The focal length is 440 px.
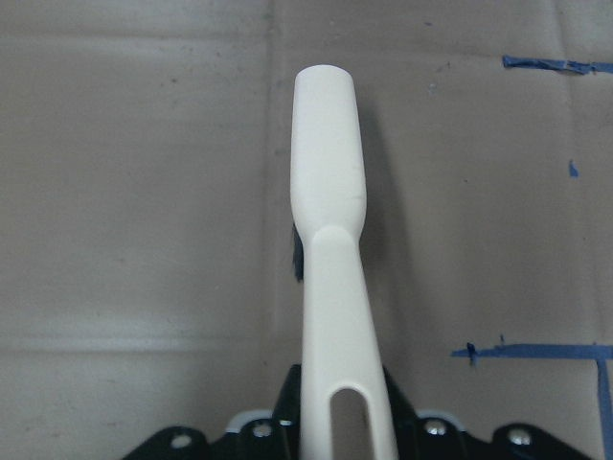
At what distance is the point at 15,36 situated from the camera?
0.361m

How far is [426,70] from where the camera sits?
0.375m

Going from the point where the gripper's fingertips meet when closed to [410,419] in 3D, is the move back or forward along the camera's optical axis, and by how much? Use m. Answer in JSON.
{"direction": "back", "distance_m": 0.042}

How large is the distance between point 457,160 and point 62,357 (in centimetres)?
32.8

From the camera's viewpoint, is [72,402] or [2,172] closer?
[72,402]

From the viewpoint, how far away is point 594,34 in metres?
0.393

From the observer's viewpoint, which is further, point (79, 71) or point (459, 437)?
point (79, 71)

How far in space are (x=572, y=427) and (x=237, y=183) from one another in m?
0.302

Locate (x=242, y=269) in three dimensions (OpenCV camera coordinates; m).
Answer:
(-0.049, 0.028, 0.328)

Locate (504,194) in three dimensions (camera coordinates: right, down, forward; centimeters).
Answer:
(15.5, -3.0, 35.3)

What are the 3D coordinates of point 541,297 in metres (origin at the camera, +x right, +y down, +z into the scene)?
(0.176, 0.050, 0.336)

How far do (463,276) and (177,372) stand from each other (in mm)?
219

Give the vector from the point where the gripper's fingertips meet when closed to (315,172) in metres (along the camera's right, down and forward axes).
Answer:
(-0.009, -0.088, 0.070)

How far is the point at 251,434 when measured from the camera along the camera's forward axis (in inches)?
4.40

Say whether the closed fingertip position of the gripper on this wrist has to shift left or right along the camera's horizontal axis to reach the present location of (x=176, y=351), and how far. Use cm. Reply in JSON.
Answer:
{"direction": "left", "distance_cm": 10.5}

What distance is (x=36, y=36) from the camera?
362 mm

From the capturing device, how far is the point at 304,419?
0.129m

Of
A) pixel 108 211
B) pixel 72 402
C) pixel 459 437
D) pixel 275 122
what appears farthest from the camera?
pixel 275 122

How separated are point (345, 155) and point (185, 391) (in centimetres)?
19.6

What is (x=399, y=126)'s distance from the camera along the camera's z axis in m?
0.362

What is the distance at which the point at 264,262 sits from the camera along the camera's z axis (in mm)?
330

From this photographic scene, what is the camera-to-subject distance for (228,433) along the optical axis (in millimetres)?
117

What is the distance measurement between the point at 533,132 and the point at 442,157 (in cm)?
8.2

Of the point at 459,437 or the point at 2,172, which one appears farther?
the point at 2,172

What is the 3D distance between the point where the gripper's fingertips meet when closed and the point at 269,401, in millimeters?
164

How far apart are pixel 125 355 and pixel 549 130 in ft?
1.225

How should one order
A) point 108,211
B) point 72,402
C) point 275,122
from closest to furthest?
point 72,402 < point 108,211 < point 275,122
